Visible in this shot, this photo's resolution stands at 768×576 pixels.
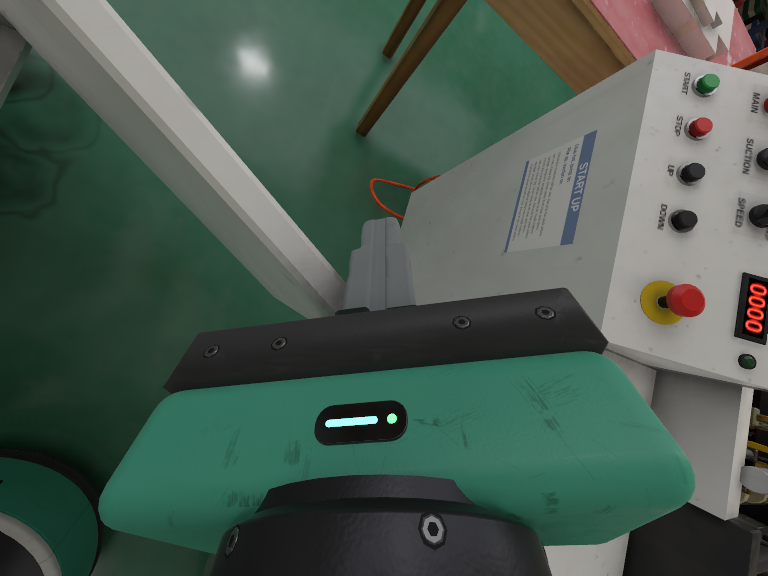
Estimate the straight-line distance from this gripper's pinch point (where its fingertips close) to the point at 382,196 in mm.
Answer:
1141

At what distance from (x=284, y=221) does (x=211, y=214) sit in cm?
15.9

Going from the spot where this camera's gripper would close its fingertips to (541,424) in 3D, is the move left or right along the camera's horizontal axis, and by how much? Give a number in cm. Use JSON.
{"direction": "right", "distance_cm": 2.9}

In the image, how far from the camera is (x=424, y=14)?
1321 millimetres

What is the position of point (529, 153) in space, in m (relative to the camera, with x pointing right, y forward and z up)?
(0.299, 0.570, 0.276)

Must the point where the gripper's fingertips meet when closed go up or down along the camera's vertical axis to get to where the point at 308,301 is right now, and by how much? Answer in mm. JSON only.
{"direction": "down", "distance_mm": 39}

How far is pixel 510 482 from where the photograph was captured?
45 millimetres

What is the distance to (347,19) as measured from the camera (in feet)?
3.813

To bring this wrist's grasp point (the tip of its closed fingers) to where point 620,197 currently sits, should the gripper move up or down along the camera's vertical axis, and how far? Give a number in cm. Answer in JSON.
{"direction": "up", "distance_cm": 9.5}

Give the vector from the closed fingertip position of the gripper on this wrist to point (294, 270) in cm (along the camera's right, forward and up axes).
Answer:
(-4.1, -3.4, -2.4)

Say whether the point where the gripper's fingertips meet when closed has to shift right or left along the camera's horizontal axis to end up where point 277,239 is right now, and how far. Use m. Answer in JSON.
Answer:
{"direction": "left", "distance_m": 0.047}

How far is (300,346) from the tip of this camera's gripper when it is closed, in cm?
10.1

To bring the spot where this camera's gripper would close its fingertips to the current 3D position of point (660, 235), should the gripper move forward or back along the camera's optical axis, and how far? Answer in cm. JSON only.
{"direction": "forward", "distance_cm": 21.1}

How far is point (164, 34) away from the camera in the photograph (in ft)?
2.965

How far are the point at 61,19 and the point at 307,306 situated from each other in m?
0.155

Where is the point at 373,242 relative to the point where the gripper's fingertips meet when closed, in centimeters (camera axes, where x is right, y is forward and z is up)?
(-0.5, -2.5, -0.9)

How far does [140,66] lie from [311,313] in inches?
6.03

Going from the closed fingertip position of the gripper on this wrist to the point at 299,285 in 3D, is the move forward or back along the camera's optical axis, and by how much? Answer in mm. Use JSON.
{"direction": "back", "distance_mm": 24}

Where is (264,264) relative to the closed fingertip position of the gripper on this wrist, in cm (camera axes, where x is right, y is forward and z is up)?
(-8.8, 4.4, -1.4)

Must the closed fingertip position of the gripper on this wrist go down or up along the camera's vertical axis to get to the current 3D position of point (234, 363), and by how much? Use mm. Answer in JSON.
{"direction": "down", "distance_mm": 52}
